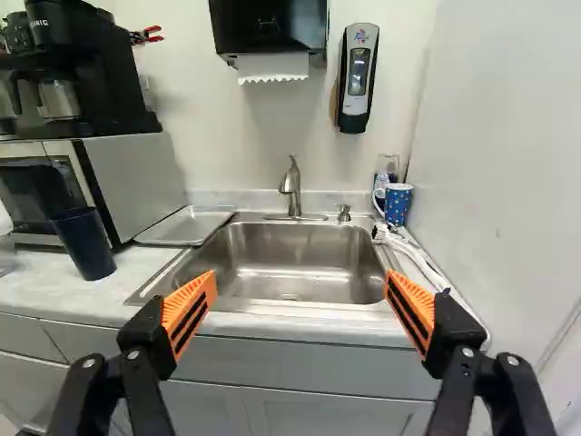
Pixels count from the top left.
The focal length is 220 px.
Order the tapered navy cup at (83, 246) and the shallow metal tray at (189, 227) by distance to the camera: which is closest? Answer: The tapered navy cup, I think.
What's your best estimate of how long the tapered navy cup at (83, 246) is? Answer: 18.2 cm.
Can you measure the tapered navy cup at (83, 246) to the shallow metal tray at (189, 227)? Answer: approx 32.5 cm
